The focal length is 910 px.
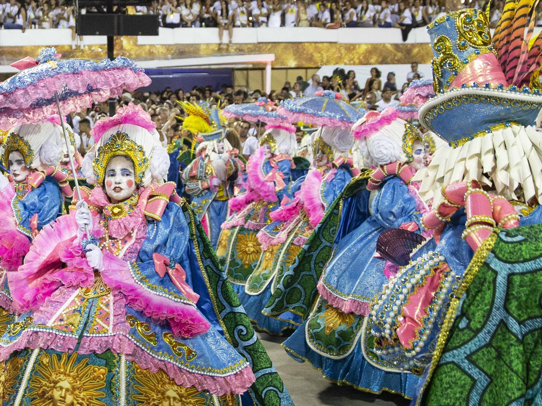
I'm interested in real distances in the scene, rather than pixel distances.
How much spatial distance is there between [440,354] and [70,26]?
58.6 ft

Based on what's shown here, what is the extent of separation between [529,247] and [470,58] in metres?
1.03

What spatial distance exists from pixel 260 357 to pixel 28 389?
4.06 ft

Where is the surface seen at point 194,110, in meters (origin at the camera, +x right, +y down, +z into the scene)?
(-0.96, -1.16, 11.28)

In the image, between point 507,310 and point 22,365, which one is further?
point 22,365

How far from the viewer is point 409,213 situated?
6.40 m

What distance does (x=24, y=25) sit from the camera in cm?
1897

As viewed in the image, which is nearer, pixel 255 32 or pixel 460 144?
pixel 460 144

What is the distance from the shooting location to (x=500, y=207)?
123 inches

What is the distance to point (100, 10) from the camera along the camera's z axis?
12.3 meters

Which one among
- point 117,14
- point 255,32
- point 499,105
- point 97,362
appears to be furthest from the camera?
point 255,32

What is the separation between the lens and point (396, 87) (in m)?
19.8

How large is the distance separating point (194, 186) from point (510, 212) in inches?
279

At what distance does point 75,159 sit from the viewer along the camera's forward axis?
4.54m

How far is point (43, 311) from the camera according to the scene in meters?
4.07

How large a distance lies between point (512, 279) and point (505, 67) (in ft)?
3.67

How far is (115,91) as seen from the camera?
4.87m

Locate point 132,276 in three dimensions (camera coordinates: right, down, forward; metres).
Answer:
(-0.62, 0.33, 4.07)

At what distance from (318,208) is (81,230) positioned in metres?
4.03

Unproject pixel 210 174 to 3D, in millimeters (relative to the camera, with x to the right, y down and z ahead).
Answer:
(-689, -327, 10319)

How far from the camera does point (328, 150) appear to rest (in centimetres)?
850

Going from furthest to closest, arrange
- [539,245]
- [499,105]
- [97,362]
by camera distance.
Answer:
[97,362] → [499,105] → [539,245]
